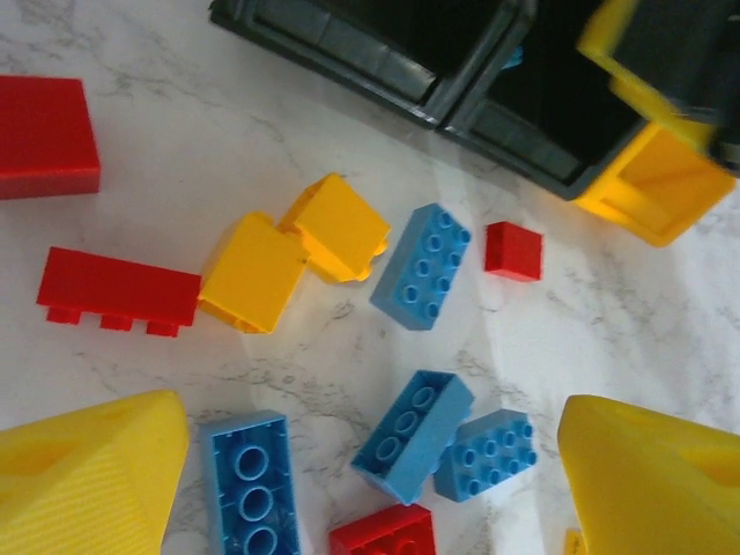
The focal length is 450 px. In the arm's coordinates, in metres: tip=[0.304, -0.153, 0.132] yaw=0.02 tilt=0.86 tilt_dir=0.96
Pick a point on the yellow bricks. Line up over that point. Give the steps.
Yellow bricks: at (249, 272)
Going straight down, the gripper lands at: (217, 375)
Error right in the image ≈ 0.002 m
Error up in the image ≈ 0.042 m
Image right, in the arm's axes = (cos(yaw), sin(yaw)) = (cos(0.02), sin(0.02)) = (1.000, 0.020)
Image up, in the arm's axes = (-sin(yaw), cos(yaw)) = (-0.020, 1.000)
Move = error right · image right + error up · image up = 0.002 · (1.000, 0.020) + 0.042 · (-0.020, 1.000) = (0.001, 0.042) m
Target = tip + move = (0.304, -0.153) + (0.001, 0.042) = (0.305, -0.111) m
Length of the move = √(0.001² + 0.042²) = 0.042 m
Lined up to begin with (within 0.02 m)? 0.042 ≥ 0.02, so no
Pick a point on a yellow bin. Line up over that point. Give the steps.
Yellow bin: at (659, 186)
Going straight down, the gripper lands at: (217, 375)
Error right in the image ≈ 0.336 m
Error up in the image ≈ 0.142 m
Image right, in the arm's axes = (cos(yaw), sin(yaw)) = (cos(0.02), sin(0.02)) = (1.000, 0.020)
Image up, in the arm's axes = (-sin(yaw), cos(yaw)) = (-0.020, 1.000)
Move = error right · image right + error up · image up = 0.336 · (1.000, 0.020) + 0.142 · (-0.020, 1.000) = (0.333, 0.149) m
Target = tip + move = (0.304, -0.153) + (0.333, 0.149) = (0.637, -0.004) m
Length of the move = √(0.333² + 0.149²) = 0.365 m
Lined up to begin with (within 0.02 m)? 0.365 ≥ 0.02, so no
